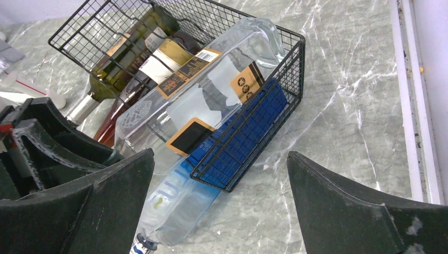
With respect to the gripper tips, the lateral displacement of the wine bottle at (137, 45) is 17 centimetres left.
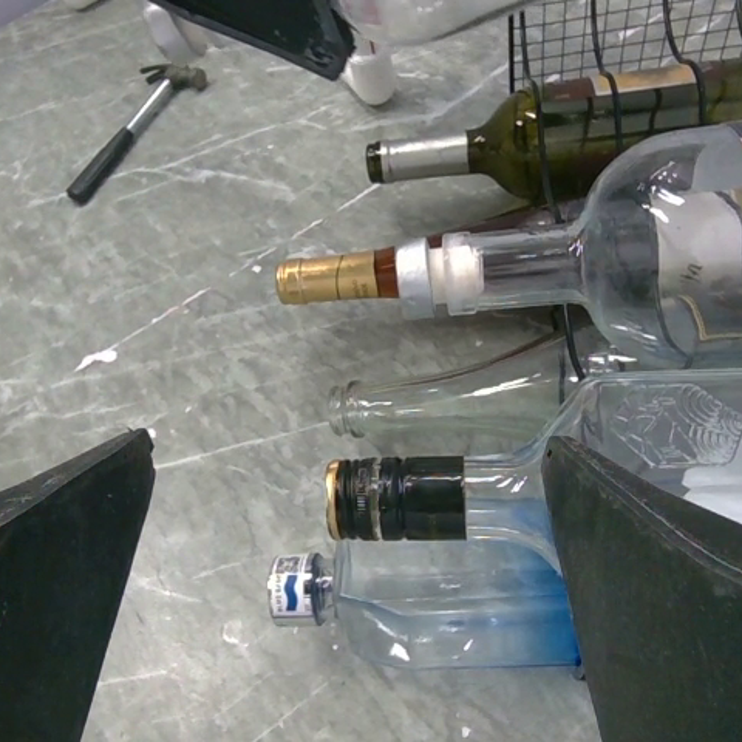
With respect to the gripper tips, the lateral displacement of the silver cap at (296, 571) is 3 centimetres left.
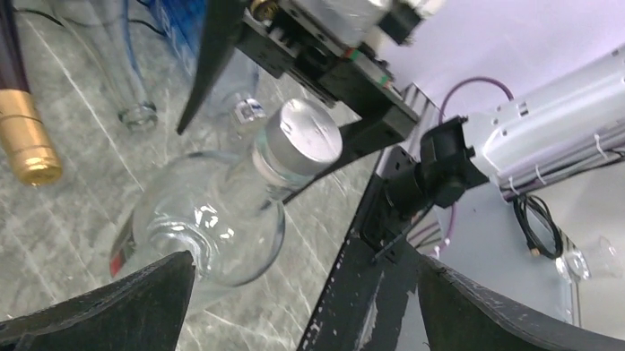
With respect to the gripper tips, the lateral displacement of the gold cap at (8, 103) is 21 centimetres left.
